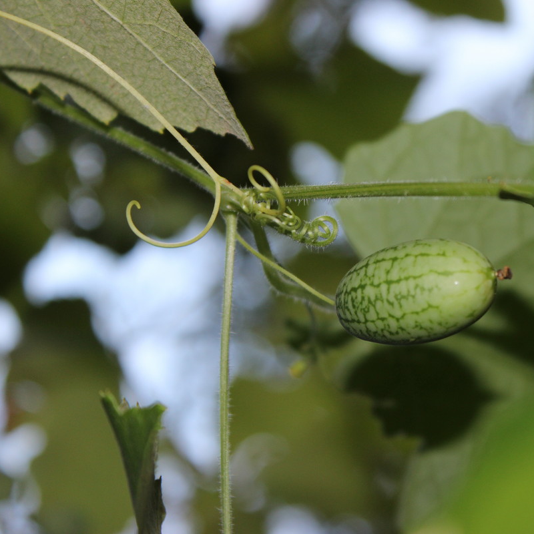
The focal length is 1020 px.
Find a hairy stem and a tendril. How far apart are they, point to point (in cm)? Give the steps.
Hairy stem: pixel (413, 191), depth ≈ 14.8 cm
Tendril: pixel (284, 212), depth ≈ 16.3 cm
Difference in the image plane ≈ 2.0 cm
Depth difference = 16.3 - 14.8 = 1.5 cm
Straight-line distance = sqrt(difference in the image plane^2 + depth difference^2) = sqrt(2.0^2 + 1.5^2) = 2.5 cm
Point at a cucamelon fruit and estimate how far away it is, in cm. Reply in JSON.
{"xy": [416, 292], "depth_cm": 14.4}
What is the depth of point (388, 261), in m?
0.148
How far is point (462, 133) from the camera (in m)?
0.225
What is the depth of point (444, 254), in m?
0.146
